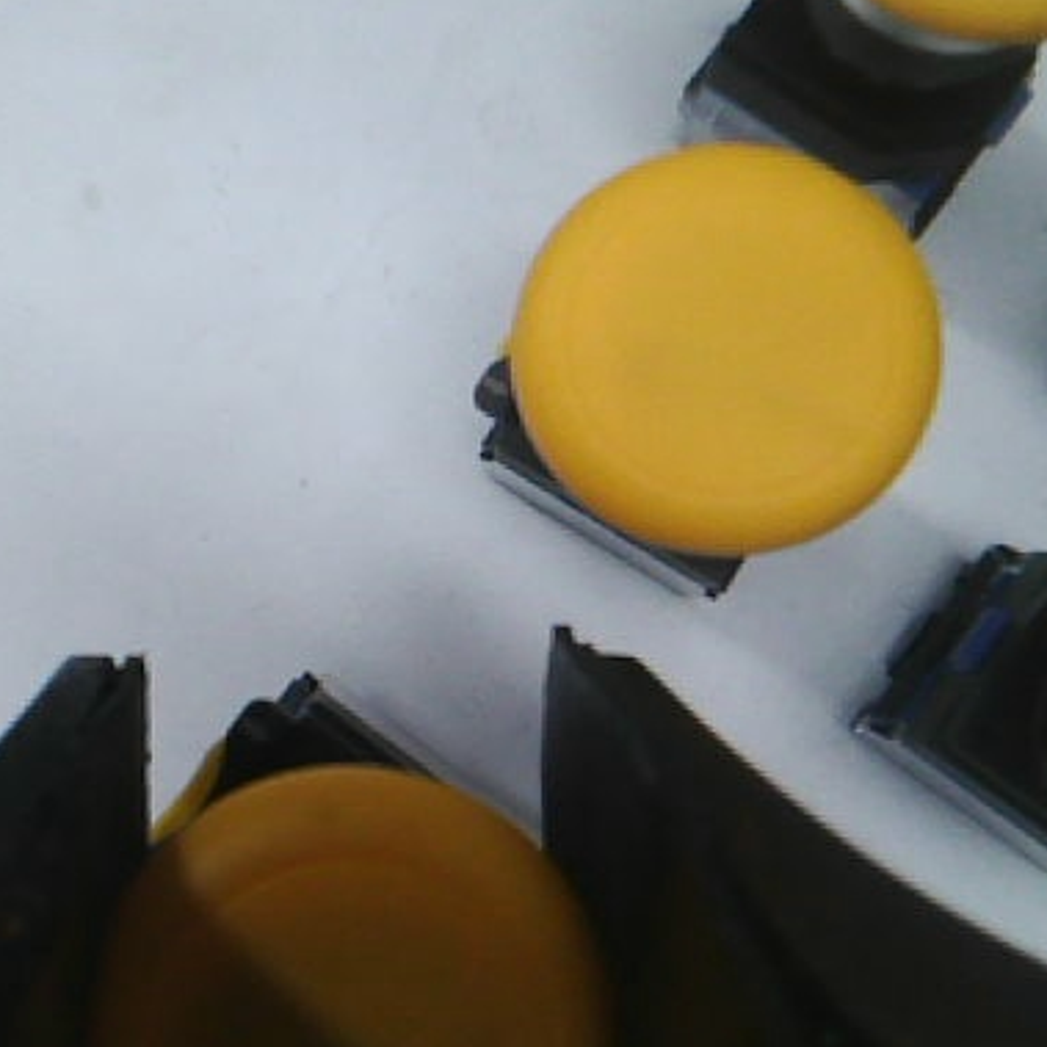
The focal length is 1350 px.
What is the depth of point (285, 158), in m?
0.21
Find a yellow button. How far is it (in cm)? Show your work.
Position in the image: (730, 324)
Edges: (535, 446), (916, 255)
Span in the image = √((916 - 535)² + (446 - 255)²) = 426 px
Actual span ≈ 3.8 cm
Distance = focal length · actual span / span in the image = 1350 · 3.8 / 426 = 12.0 cm
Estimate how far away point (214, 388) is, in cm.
20.5
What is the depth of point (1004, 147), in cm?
19.7
